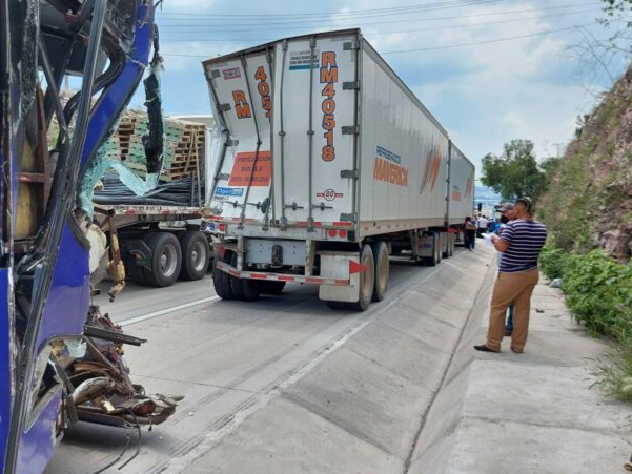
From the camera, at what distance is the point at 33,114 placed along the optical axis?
2.83m

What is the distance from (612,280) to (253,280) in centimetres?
549

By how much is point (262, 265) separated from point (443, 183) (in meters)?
11.3

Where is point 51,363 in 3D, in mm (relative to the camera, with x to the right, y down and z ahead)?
(-1435, 684, 3240)

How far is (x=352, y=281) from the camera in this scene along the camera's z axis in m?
9.57

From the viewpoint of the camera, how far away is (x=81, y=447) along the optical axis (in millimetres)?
4100

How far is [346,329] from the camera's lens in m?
8.59

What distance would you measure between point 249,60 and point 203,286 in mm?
4791

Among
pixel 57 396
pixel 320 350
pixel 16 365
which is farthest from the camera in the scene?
pixel 320 350

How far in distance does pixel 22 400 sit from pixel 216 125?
27.6ft

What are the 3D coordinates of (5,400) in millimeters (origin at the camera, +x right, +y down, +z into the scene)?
(-1288, 682, 2471)

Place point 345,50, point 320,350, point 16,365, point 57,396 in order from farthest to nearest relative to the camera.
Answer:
point 345,50
point 320,350
point 57,396
point 16,365

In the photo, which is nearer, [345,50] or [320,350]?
[320,350]

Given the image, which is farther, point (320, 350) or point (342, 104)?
point (342, 104)

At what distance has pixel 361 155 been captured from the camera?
30.8 ft

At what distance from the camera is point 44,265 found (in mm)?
2664

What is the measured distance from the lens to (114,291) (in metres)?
4.28

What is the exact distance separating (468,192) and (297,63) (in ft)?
69.0

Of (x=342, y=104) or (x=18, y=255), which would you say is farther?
(x=342, y=104)

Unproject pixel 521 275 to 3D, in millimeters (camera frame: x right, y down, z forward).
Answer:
(2218, 422, 6835)

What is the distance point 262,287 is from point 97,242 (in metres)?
7.90

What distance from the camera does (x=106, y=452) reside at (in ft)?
13.3

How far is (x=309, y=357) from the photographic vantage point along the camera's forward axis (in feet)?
22.7
